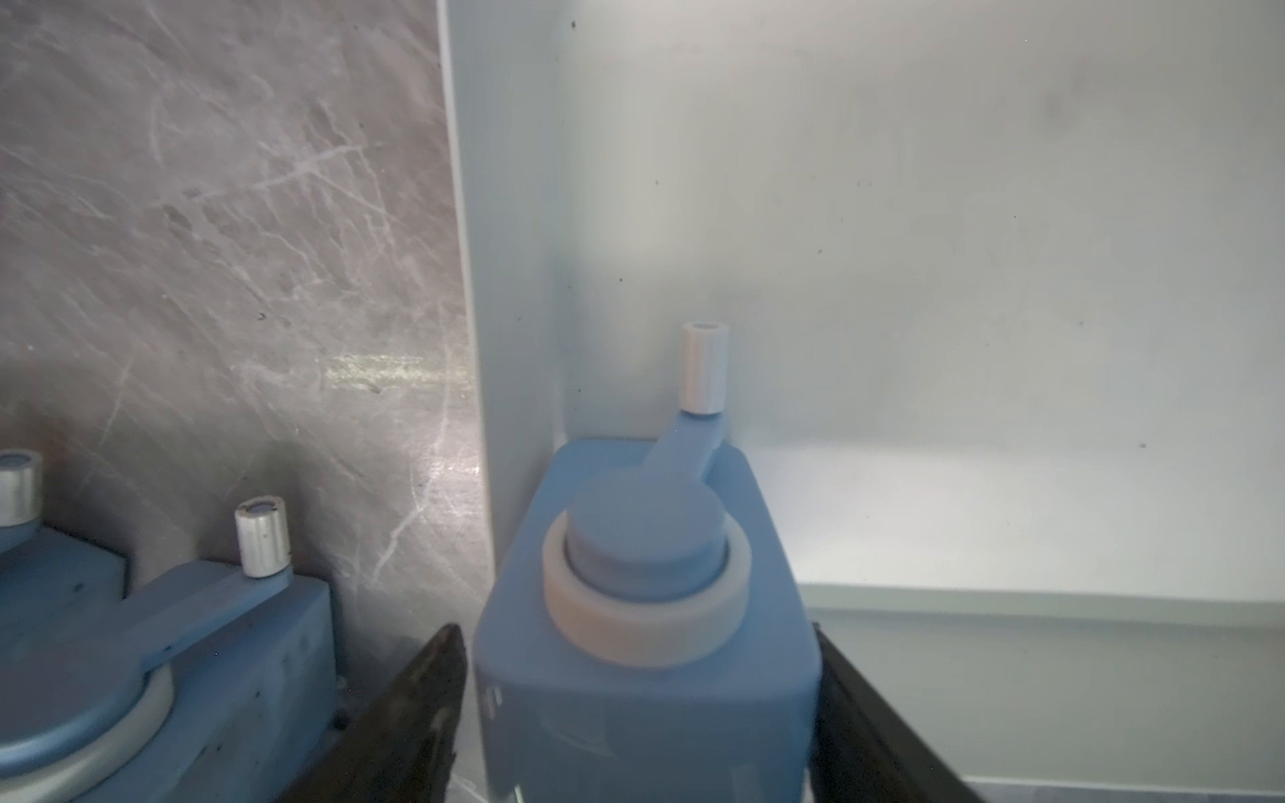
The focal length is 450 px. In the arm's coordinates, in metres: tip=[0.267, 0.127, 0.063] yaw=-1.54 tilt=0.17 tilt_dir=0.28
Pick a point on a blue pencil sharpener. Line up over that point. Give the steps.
Blue pencil sharpener: at (646, 556)
Spot straight below the gripper: (639, 512)
Offset right in the image: about 0.002 m
Offset up in the image: about 0.036 m (measured in the arm's xy plane; from this camera angle, the point appears below the landing spot)
Image right, in the arm's axes = (cos(yaw), sin(yaw)) = (cos(-1.54), sin(-1.54)) = (0.031, -1.000)
Image up, in the arm's axes = (-sin(yaw), cos(yaw)) = (1.000, 0.031)
Move = offset right * image right + offset up * image up = 0.002 * (0.031, -1.000) + 0.036 * (1.000, 0.031) = (0.036, -0.001) m
Target = tip + move = (0.267, 0.127) + (0.036, -0.001) = (0.303, 0.126) m
Length of the move = sqrt(0.036^2 + (-0.001)^2) = 0.036 m
Lined up already (within 0.02 m)? 0.036 >= 0.02, so no
